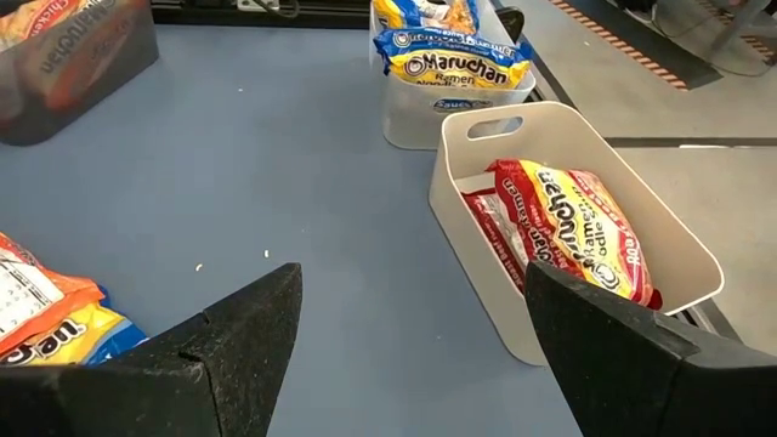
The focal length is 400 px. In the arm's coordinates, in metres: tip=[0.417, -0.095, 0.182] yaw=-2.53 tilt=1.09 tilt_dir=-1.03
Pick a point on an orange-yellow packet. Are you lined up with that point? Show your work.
Orange-yellow packet: pixel (41, 295)
Where the gripper would land if lowered straight down: below the image
Error right in the image ≈ -0.199 m
Error up in the image ≈ 0.060 m
Image right, in the arm's axes = (cos(yaw), sin(yaw)) = (cos(-2.53), sin(-2.53)) = (-0.819, -0.574)
Image up, in the arm's axes = (-sin(yaw), cos(yaw)) = (0.574, -0.819)
Move = error right × image right + error up × image up = -0.199 × (-0.819, -0.574) + 0.060 × (0.574, -0.819) = (0.197, 0.065) m
Target = tip + move = (0.417, -0.095) + (0.197, 0.065) = (0.614, -0.030) m
Length of the move = √(0.197² + 0.065²) = 0.207 m
Lined up (within 0.02 m)? 0.207 ≥ 0.02, so no
